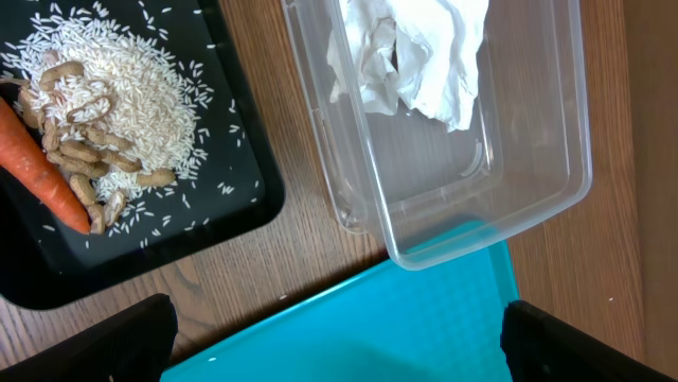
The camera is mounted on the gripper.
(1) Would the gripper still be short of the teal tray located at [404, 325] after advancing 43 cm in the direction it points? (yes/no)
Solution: No.
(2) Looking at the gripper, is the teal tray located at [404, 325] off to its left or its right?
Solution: Right.
